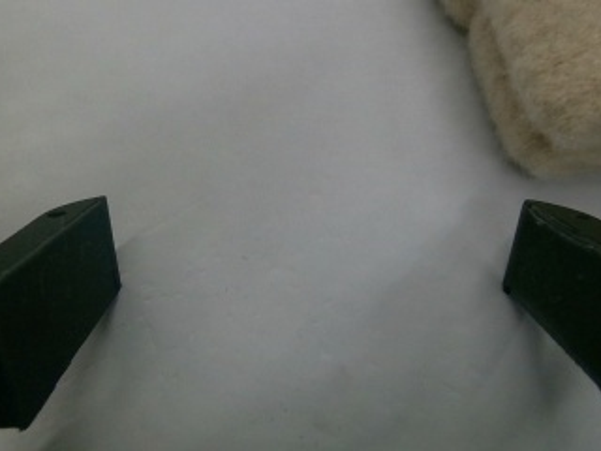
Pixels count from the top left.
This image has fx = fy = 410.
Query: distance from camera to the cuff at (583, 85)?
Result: 8.6 cm
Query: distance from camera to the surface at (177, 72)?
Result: 12.1 cm
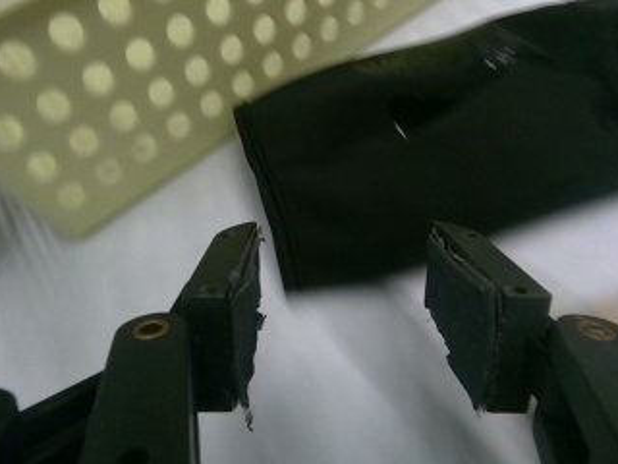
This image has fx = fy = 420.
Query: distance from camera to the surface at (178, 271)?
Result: 15.0 cm
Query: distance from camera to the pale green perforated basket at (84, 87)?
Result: 12.6 cm
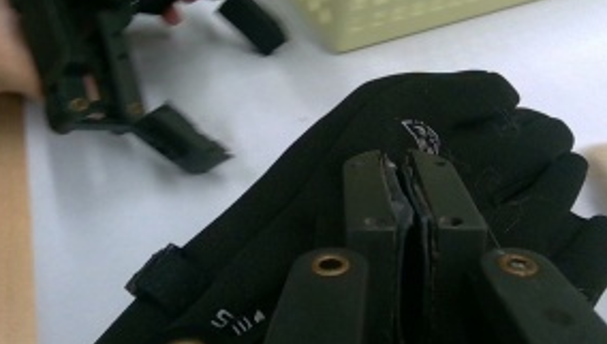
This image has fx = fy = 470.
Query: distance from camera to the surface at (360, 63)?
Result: 29.0 cm
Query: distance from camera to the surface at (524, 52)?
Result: 29.7 cm
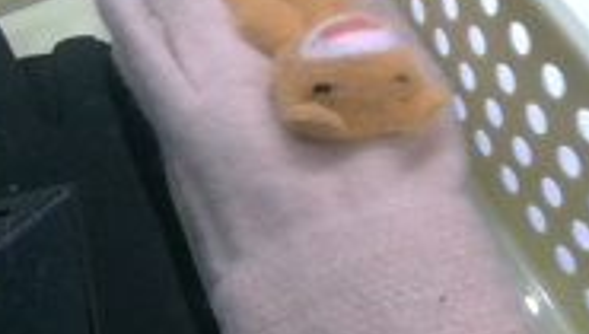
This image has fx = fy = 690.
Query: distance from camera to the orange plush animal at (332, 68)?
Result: 17.8 cm
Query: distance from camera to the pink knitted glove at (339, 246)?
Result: 17.2 cm
